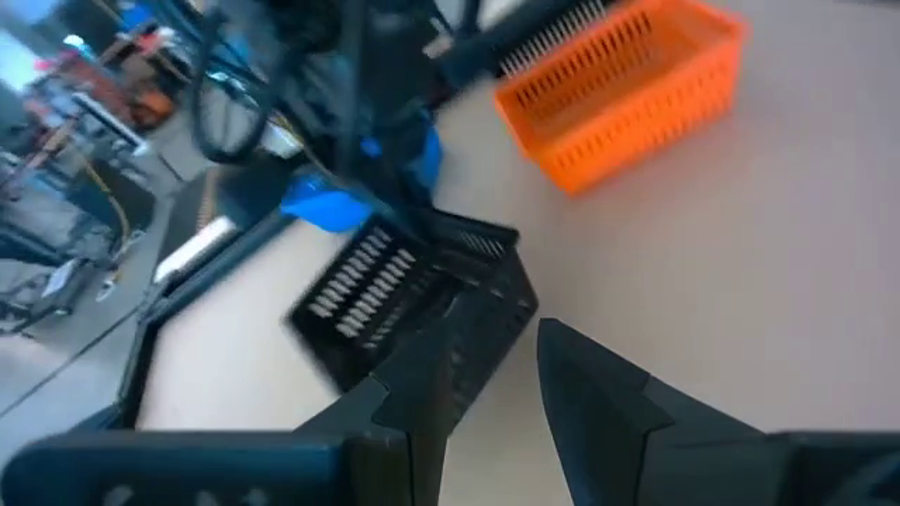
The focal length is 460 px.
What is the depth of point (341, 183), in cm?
25.8
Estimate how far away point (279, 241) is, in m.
0.564
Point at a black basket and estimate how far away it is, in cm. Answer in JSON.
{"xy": [398, 287], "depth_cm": 32.7}
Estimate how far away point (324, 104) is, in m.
0.242
